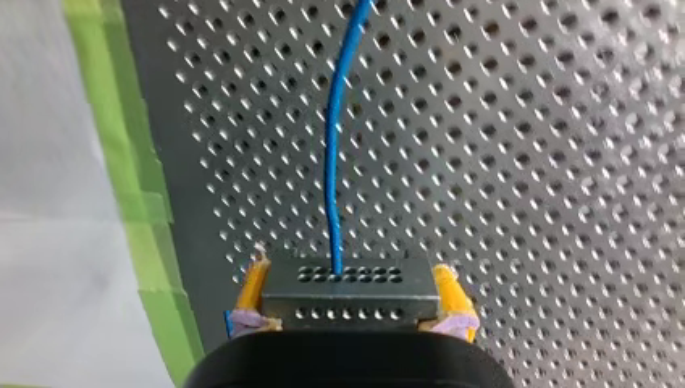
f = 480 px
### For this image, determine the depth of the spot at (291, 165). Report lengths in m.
approximately 0.331 m

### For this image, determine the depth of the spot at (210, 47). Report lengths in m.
approximately 0.303 m

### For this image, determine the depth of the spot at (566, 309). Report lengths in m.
approximately 0.346 m

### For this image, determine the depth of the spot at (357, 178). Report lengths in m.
approximately 0.328 m

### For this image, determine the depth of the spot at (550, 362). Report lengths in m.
approximately 0.371 m

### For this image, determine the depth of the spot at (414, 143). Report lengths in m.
approximately 0.309 m

